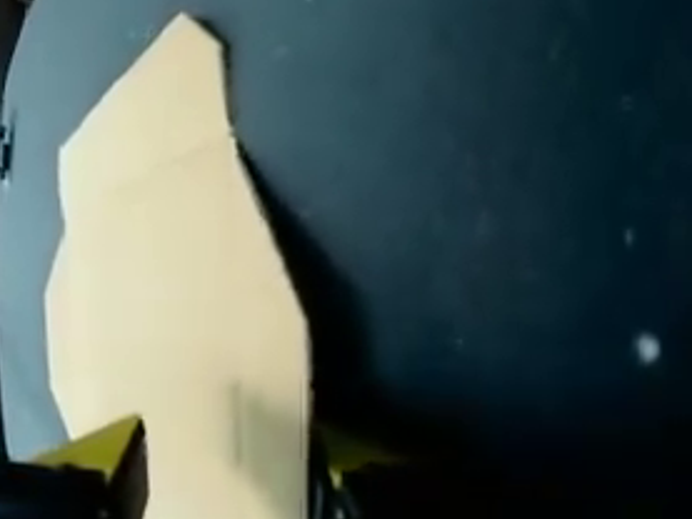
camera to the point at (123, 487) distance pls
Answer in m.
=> About 0.086 metres from the camera.
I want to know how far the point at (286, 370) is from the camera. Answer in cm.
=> 10.4 centimetres from the camera.
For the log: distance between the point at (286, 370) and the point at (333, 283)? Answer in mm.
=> I'd say 21 millimetres.
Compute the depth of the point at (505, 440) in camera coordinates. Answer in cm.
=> 7.0 centimetres or so.
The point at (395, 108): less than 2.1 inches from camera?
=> nope
